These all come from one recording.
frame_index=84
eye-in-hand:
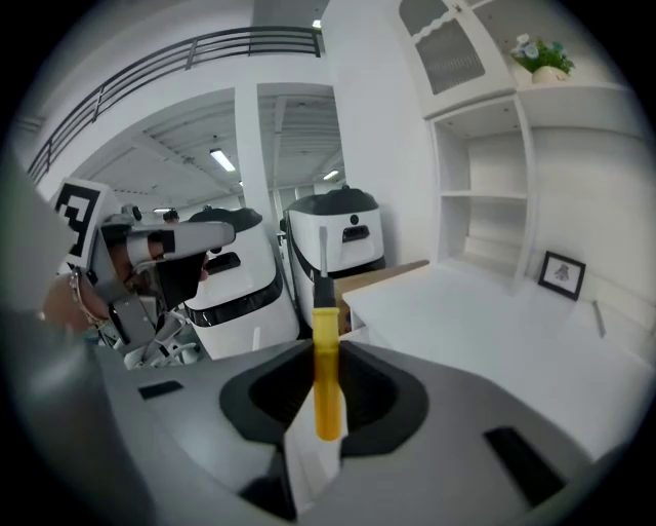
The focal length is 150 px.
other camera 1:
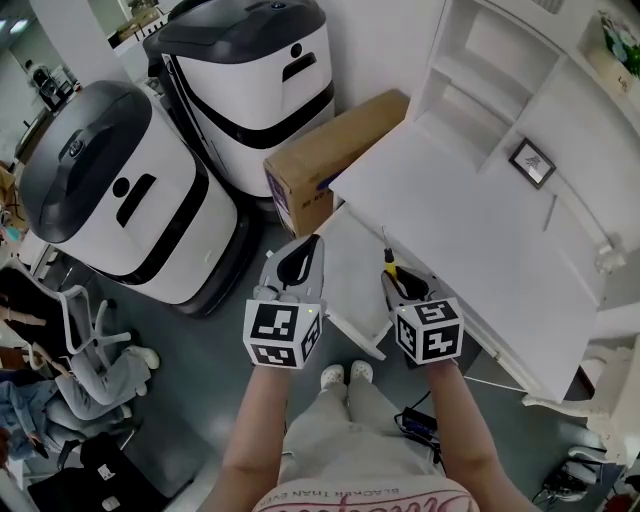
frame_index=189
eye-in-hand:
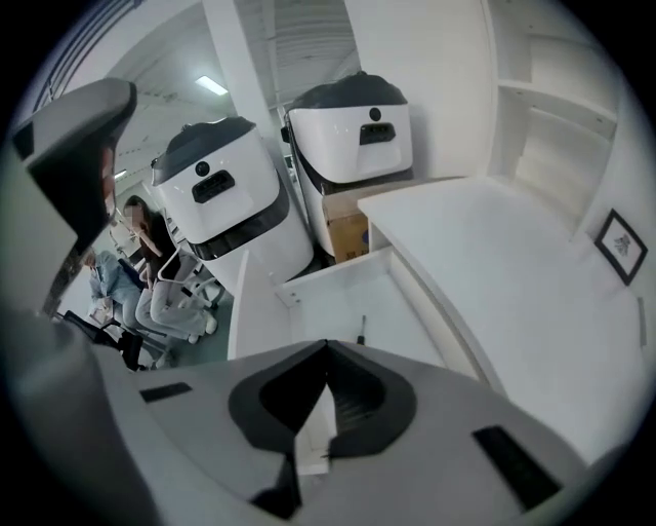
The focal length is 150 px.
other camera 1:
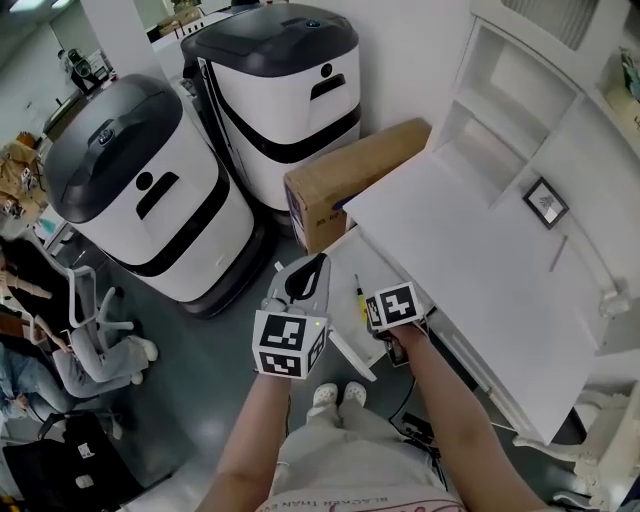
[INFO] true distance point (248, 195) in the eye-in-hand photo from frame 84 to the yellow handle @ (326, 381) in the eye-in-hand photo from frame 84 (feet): 5
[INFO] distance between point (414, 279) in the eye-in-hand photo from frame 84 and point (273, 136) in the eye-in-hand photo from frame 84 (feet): 10
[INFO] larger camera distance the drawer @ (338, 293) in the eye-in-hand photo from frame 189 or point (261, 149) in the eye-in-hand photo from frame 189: point (261, 149) in the eye-in-hand photo from frame 189
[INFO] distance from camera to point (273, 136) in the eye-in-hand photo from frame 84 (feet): 7
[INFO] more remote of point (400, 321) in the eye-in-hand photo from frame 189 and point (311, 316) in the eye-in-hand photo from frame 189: point (311, 316) in the eye-in-hand photo from frame 189
